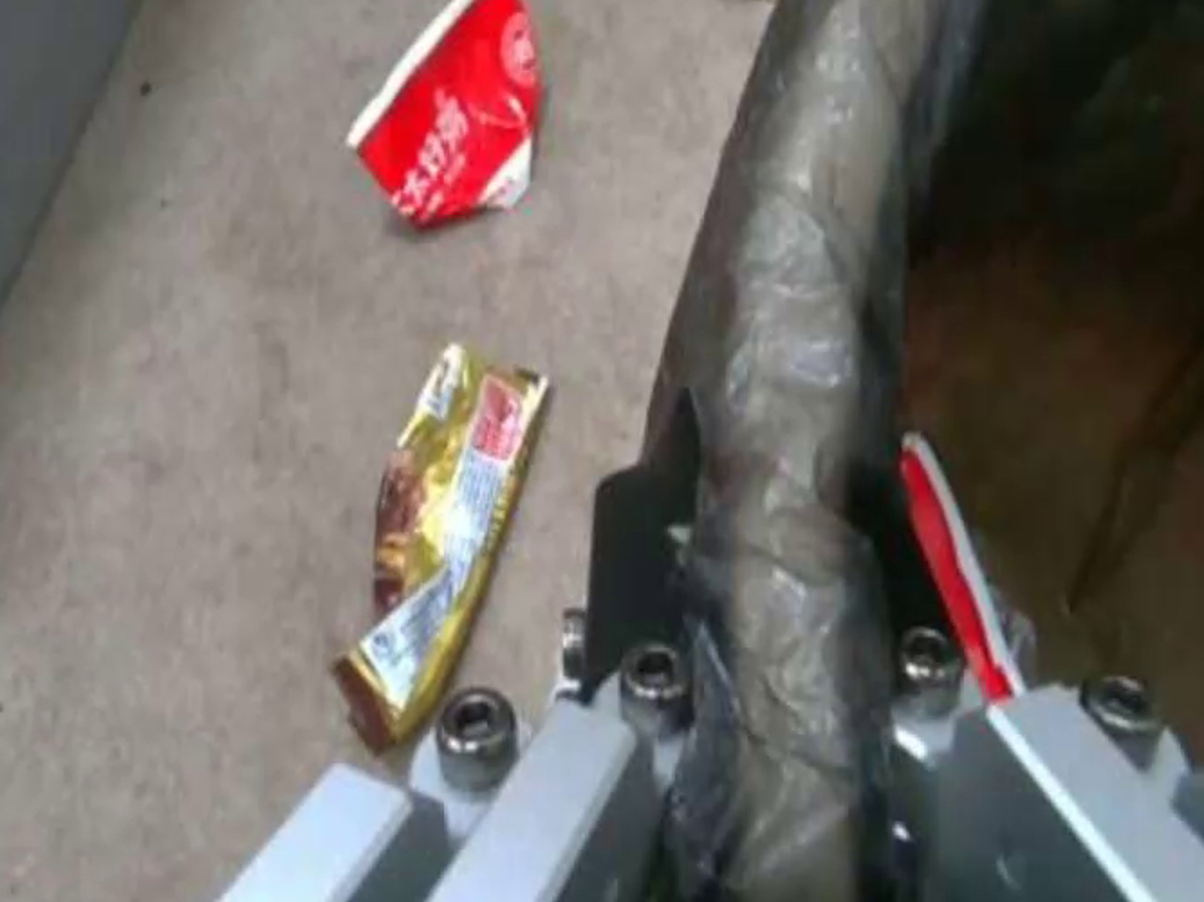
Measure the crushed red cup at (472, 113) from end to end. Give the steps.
Real size ≈ 14.6 cm
Opposite edges: (393, 205), (534, 43)
Size in the image = √((534 − 393)² + (205 − 43)²) = 215 px
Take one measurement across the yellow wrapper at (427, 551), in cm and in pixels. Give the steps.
Real size ≈ 6.2 cm
Opposite edges: (376, 533), (487, 572)
Size in the image = √((487 − 376)² + (572 − 533)²) = 118 px
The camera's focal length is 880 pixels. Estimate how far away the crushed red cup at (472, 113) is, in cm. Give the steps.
Distance from the camera = focal length × real size / size in the image = 880 × 14.6 / 215 = 59.8 cm
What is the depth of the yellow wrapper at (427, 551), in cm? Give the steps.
Distance from the camera = focal length × real size / size in the image = 880 × 6.2 / 118 = 46.2 cm
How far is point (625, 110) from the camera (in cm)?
67.5
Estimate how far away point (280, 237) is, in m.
0.62
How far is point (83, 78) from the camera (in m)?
0.67
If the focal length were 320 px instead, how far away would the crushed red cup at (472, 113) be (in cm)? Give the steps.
Distance from the camera = focal length × real size / size in the image = 320 × 14.6 / 215 = 21.7 cm
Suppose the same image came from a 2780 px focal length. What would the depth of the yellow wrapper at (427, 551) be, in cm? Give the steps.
Distance from the camera = focal length × real size / size in the image = 2780 × 6.2 / 118 = 146.1 cm
